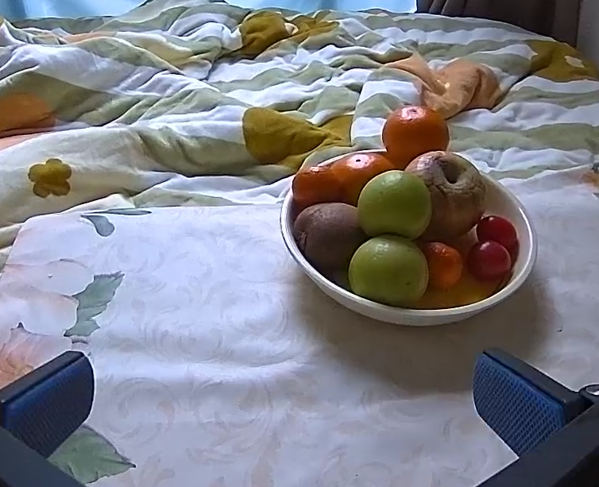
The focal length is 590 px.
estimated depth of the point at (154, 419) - 347 mm.
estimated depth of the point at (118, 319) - 407 mm.
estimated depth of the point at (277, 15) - 1294 mm.
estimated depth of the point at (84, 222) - 489 mm.
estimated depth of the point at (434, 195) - 427 mm.
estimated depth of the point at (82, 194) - 801 mm.
